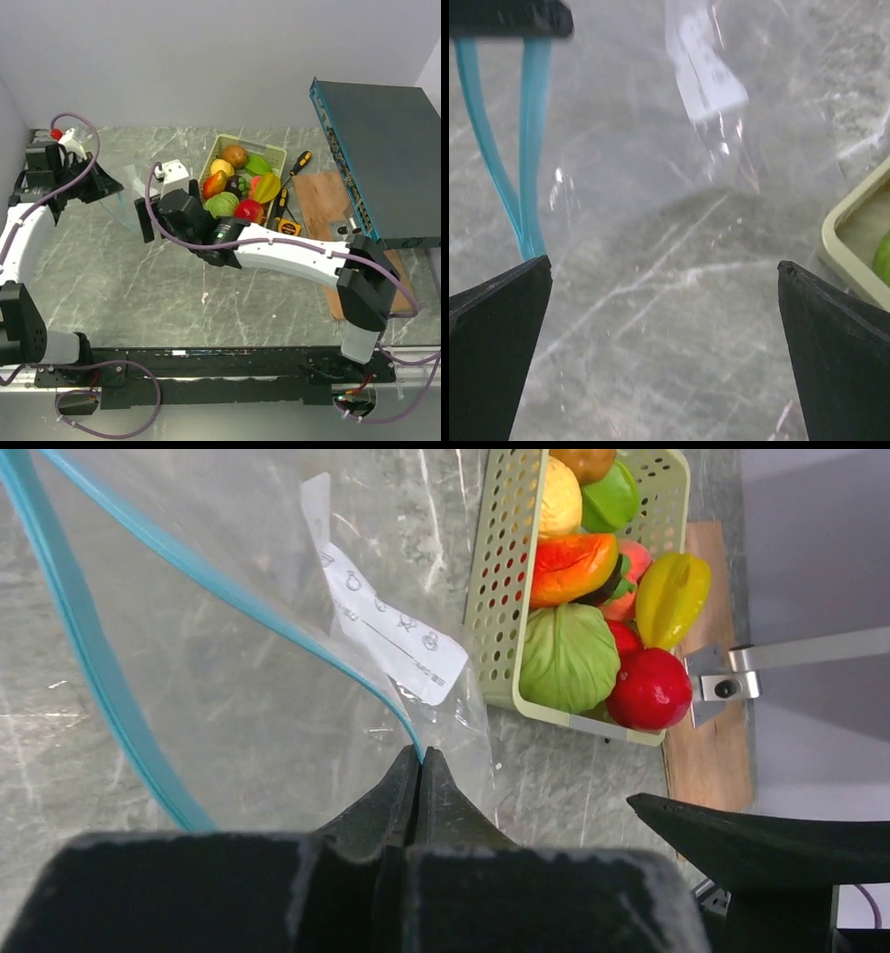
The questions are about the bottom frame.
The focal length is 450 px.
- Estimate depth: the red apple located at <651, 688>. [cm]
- about 37.4 cm
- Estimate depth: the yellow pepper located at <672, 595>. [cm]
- about 40.3 cm
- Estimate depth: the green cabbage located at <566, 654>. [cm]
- about 35.3 cm
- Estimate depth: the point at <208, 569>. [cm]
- about 27.5 cm
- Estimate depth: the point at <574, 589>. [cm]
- about 34.8 cm
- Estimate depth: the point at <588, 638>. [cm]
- about 35.5 cm
